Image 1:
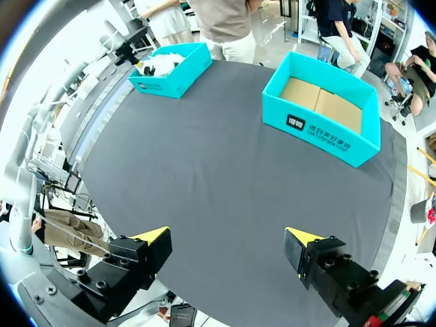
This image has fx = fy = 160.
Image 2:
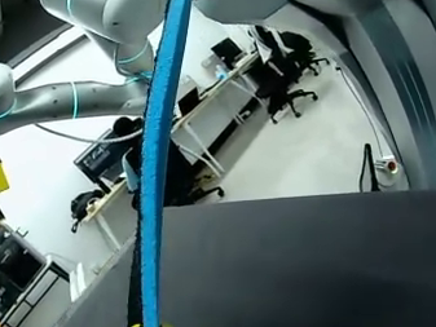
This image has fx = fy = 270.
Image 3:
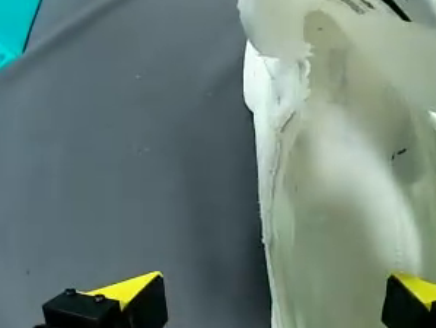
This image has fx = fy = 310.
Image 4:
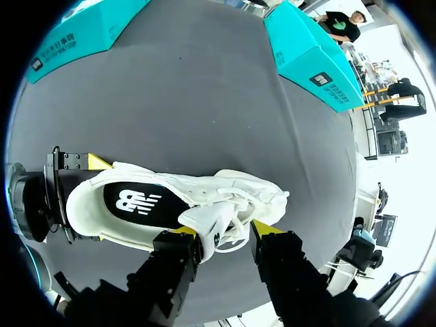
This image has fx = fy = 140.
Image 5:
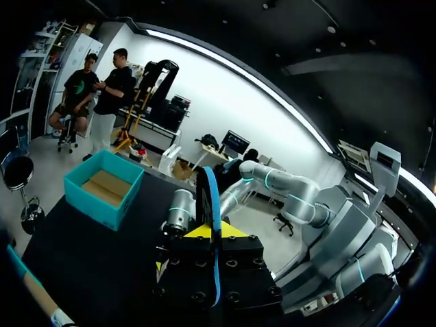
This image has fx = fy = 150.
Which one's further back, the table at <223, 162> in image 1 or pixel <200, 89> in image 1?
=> pixel <200, 89> in image 1
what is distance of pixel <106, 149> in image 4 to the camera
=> ~0.155 m
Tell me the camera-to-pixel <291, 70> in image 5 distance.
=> ~2.129 m
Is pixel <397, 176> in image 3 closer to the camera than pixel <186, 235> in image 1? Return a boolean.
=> true
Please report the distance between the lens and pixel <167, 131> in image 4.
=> ~0.196 m
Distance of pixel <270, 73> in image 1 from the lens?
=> ~0.601 m
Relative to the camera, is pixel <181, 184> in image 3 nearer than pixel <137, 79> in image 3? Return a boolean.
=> true
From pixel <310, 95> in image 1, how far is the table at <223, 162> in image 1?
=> ~0.438 m
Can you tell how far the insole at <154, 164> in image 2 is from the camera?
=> ~0.081 m
